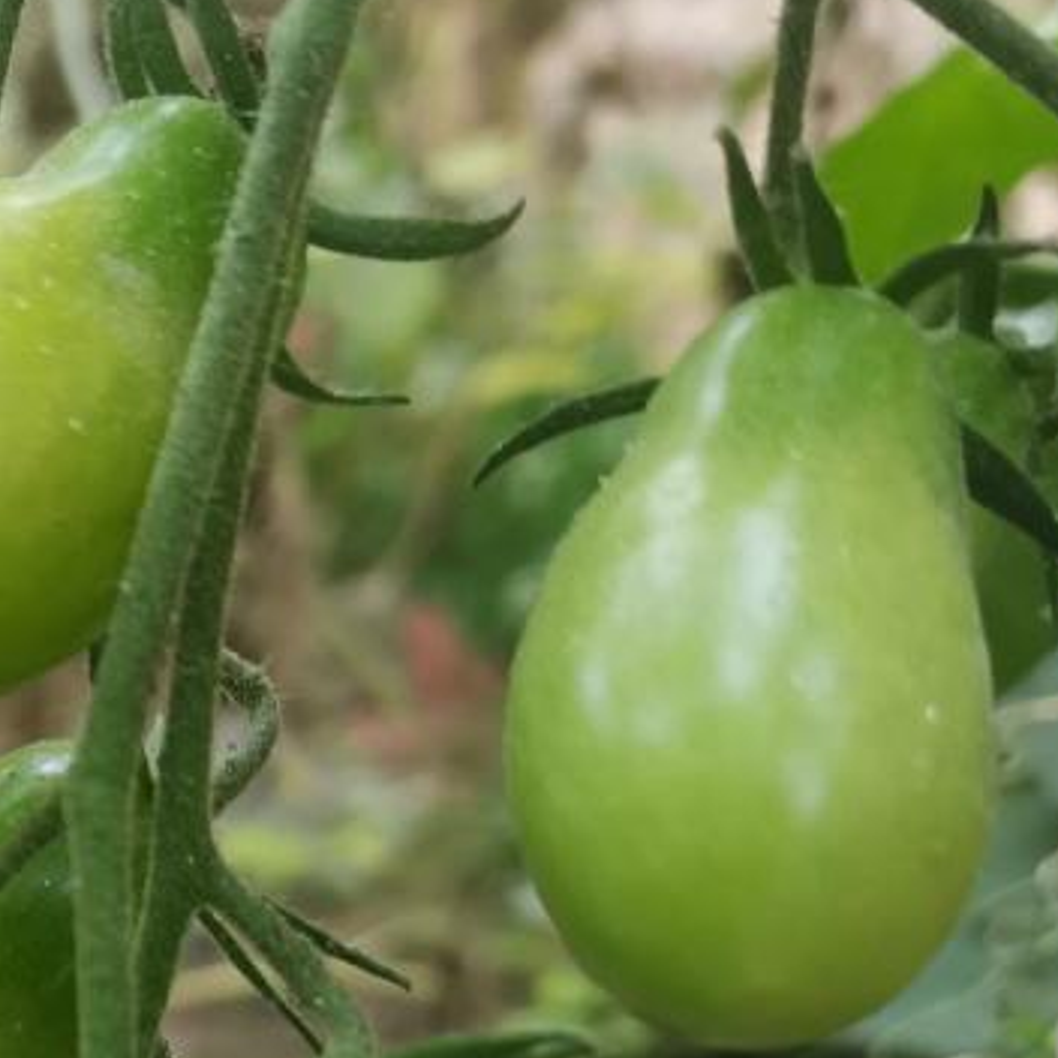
<question>Quick check: how far is pixel <837, 446> from the unripe tomato at pixel <764, 683>?</question>
<answer>Approx. 22mm.</answer>
<question>Estimate the real-world distance between pixel <599, 755> and pixel <7, 608>.</question>
<answer>Approx. 37mm.</answer>
<question>How far away from the viewer does the unripe tomato at pixel <764, 683> sit?</question>
<answer>Approx. 248mm.</answer>
<question>is pixel <599, 755> further away than 300mm from cam
True or false?</question>
<answer>False.</answer>
